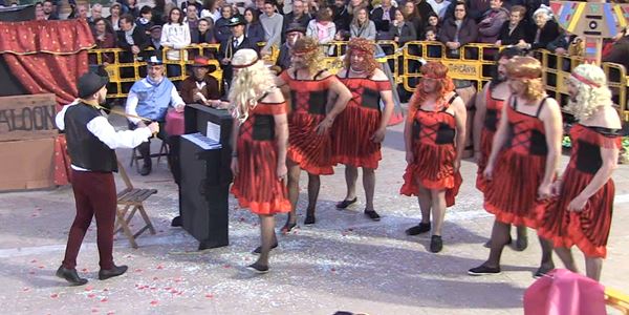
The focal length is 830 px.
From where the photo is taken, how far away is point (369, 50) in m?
7.66

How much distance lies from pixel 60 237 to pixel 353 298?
3.05 metres

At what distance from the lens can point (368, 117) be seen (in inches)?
308

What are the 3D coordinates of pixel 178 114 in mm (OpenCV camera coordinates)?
(-1514, -473, 9305)

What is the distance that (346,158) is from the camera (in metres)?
7.96

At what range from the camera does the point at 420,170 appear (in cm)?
708

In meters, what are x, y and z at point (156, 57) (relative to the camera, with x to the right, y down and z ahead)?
(-2.03, -1.29, 10.76)

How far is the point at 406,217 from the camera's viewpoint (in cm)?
802

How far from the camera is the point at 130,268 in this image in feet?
22.4

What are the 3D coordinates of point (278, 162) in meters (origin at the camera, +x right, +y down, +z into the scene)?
(-0.29, 0.04, 6.58)

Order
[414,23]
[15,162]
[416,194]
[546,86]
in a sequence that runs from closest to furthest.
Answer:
[416,194] < [15,162] < [546,86] < [414,23]

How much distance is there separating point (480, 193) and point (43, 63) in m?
4.95

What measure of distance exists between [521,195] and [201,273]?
2560 millimetres

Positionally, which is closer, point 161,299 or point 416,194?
point 161,299

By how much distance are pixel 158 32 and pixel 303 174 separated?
514 centimetres

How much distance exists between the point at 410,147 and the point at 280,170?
1.25m

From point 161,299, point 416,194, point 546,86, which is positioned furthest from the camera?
point 546,86

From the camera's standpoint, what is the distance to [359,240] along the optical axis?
740cm

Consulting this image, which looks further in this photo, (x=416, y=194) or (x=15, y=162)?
(x=15, y=162)

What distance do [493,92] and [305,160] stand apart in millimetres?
1825

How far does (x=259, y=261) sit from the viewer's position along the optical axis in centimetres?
664

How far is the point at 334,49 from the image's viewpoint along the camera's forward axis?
44.1 feet
